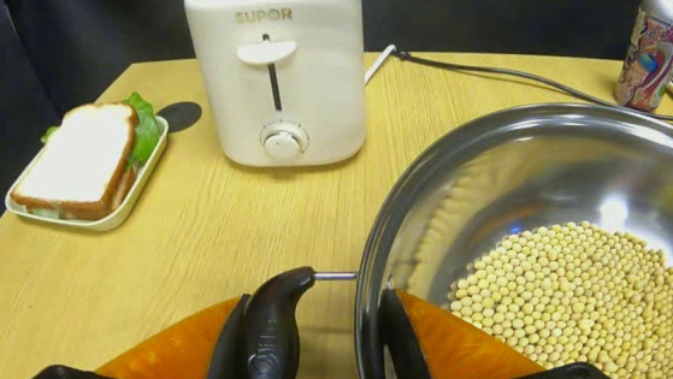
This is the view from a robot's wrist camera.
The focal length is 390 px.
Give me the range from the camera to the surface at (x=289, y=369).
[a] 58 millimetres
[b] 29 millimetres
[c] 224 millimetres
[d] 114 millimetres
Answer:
d
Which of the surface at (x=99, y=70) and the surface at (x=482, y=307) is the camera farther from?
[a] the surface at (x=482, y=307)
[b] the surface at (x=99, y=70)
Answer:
b
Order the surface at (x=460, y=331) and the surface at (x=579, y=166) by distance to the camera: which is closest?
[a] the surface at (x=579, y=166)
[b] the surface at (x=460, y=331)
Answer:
b
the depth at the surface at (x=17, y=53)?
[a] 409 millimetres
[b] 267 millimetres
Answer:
a
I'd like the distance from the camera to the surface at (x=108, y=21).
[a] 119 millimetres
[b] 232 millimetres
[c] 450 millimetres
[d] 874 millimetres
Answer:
c
